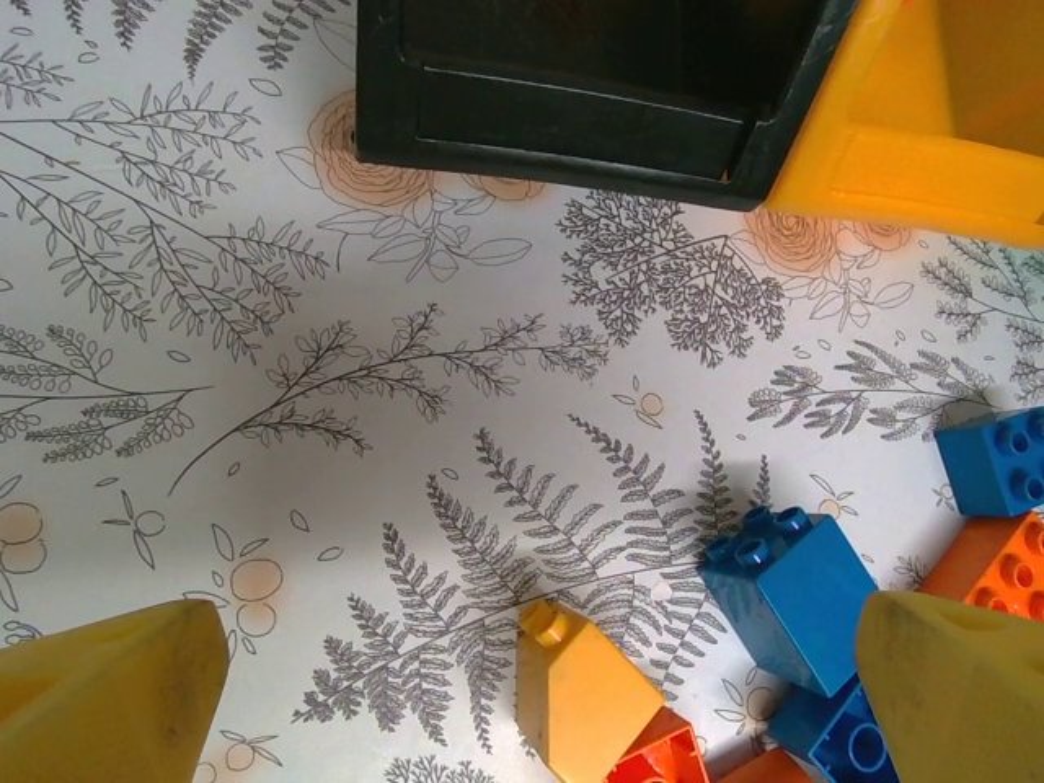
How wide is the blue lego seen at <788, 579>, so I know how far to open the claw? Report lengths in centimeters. 4.3 centimeters
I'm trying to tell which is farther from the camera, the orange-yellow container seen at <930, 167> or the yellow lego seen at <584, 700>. the orange-yellow container
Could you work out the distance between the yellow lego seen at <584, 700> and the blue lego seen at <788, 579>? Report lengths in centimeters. 6.5 centimeters
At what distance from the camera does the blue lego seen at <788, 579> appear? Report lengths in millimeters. 172 millimeters
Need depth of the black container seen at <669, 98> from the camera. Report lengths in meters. 0.169 meters
